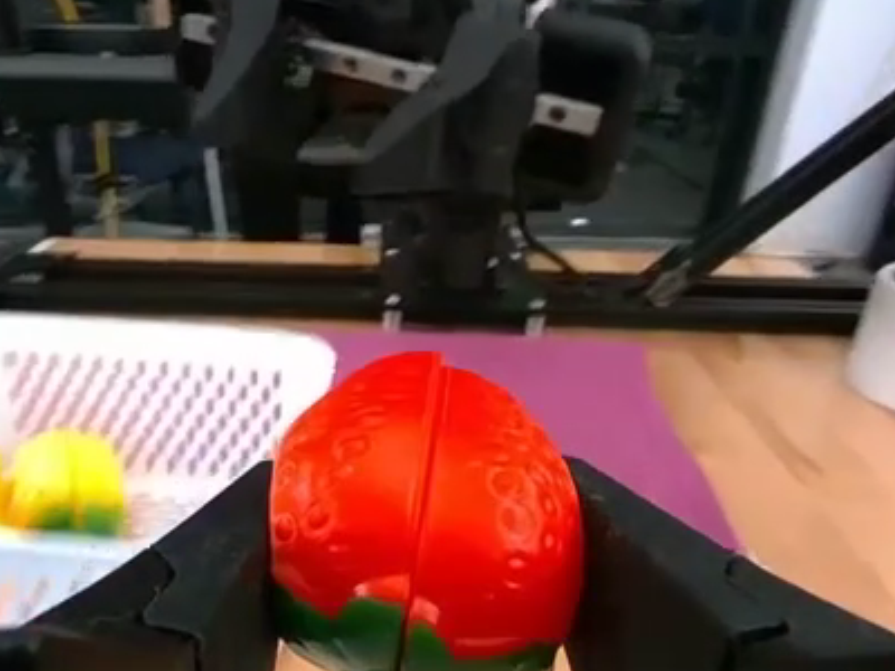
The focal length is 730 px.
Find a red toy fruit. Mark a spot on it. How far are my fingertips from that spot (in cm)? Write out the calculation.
Where the fingertips would meet: at (420, 494), depth ≈ 11.0 cm
Red toy fruit: at (428, 526), depth ≈ 7.8 cm
Forward = object depth - fingertip depth = 7.8 - 11.0 = -3.2 cm
Right of the fingertips ≈ -0.2 cm
Down from the fingertips ≈ -0.2 cm
Distance = sqrt(forward^2 + right^2 + down^2) = sqrt((-3.2)^2 + (-0.2)^2 + (-0.2)^2) = 3.2 cm
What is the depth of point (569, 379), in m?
0.459
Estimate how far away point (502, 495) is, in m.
0.081
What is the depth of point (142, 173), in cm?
253.4
